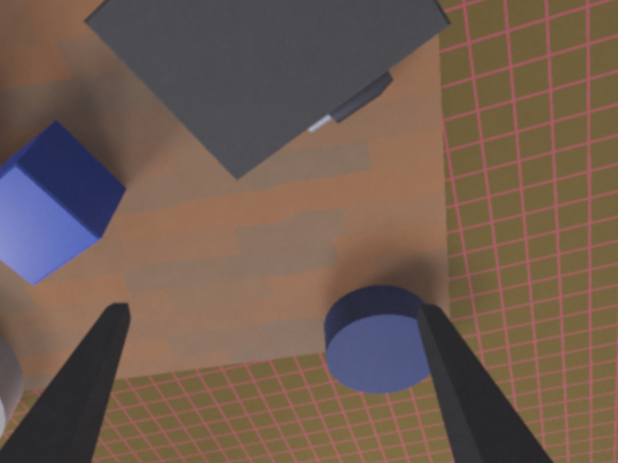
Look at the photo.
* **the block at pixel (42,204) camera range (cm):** 18.6
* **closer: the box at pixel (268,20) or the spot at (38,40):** box at pixel (268,20)
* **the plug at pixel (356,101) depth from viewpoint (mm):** 199
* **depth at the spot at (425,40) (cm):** 12.2
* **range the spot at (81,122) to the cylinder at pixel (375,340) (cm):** 16.2
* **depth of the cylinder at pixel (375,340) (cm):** 25.5
